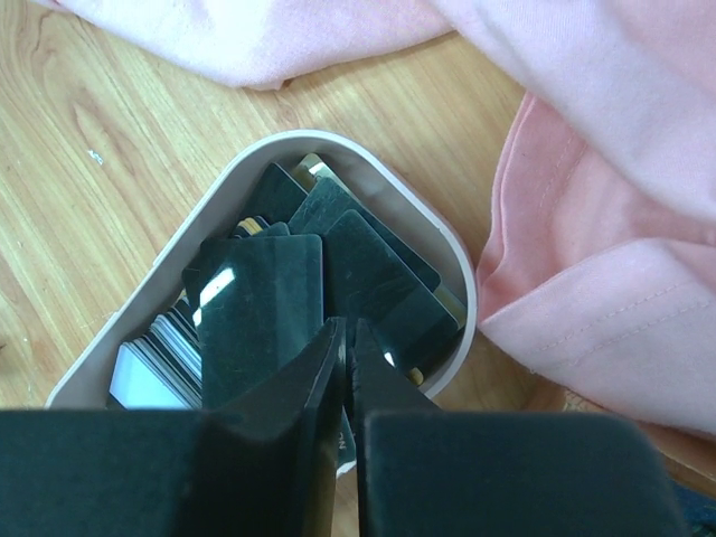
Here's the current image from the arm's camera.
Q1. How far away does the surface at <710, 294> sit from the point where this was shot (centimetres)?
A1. 12.6

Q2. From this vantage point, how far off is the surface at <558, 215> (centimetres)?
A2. 17.0

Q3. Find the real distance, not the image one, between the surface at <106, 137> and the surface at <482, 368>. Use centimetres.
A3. 19.8

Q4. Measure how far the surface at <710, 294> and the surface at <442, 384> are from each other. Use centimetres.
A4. 7.8

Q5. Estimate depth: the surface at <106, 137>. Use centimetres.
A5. 22.6

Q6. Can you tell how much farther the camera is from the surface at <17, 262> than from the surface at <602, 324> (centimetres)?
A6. 11.2

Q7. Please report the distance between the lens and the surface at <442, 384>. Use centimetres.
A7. 14.8

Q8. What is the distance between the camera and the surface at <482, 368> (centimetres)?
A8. 18.8

